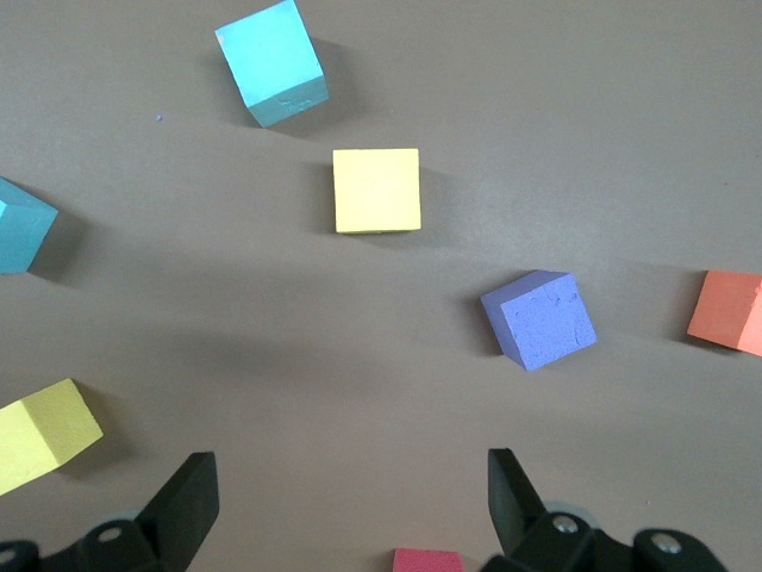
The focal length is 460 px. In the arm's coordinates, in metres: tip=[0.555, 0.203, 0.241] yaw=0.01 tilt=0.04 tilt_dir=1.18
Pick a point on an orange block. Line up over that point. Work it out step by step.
Orange block: at (729, 310)
Where the gripper would land: (364, 334)
Error right in the picture ~ 0.305 m
Error up in the picture ~ 0.019 m
Picture right, in the arm's axes = (cos(yaw), sin(yaw)) = (cos(0.01), sin(0.01)) = (1.000, 0.010)
Picture up, in the arm's axes = (-sin(yaw), cos(yaw)) = (-0.010, 1.000)
Move = error right * picture right + error up * picture up = 0.305 * (1.000, 0.010) + 0.019 * (-0.010, 1.000) = (0.305, 0.022) m
New position = tip + move = (0.555, 0.203) + (0.305, 0.022) = (0.860, 0.225) m
Length of the move = sqrt(0.305**2 + 0.022**2) = 0.306 m
Lined up before the move (within 0.02 m)? 0.306 >= 0.02, so no
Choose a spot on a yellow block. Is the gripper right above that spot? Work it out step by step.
Yellow block: at (376, 187)
Where the gripper would land: (364, 334)
Error right in the picture ~ 0.012 m
Error up in the picture ~ 0.119 m
Picture right, in the arm's axes = (cos(yaw), sin(yaw)) = (cos(0.01), sin(0.01)) = (1.000, 0.010)
Picture up, in the arm's axes = (-sin(yaw), cos(yaw)) = (-0.010, 1.000)
Move = error right * picture right + error up * picture up = 0.012 * (1.000, 0.010) + 0.119 * (-0.010, 1.000) = (0.011, 0.119) m
New position = tip + move = (0.555, 0.203) + (0.011, 0.119) = (0.566, 0.322) m
Length of the move = sqrt(0.011**2 + 0.119**2) = 0.120 m
Lined up (within 0.02 m)? 0.120 >= 0.02, so no
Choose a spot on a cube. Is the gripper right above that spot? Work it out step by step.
Cube: at (268, 50)
Where the gripper would land: (364, 334)
Error right in the picture ~ -0.065 m
Error up in the picture ~ 0.219 m
Picture right, in the arm's axes = (cos(yaw), sin(yaw)) = (cos(0.01), sin(0.01)) = (1.000, 0.010)
Picture up, in the arm's axes = (-sin(yaw), cos(yaw)) = (-0.010, 1.000)
Move = error right * picture right + error up * picture up = -0.065 * (1.000, 0.010) + 0.219 * (-0.010, 1.000) = (-0.067, 0.218) m
New position = tip + move = (0.555, 0.203) + (-0.067, 0.218) = (0.488, 0.421) m
Length of the move = sqrt((-0.067)**2 + 0.218**2) = 0.228 m
Lined up (within 0.02 m)? 0.228 >= 0.02, so no
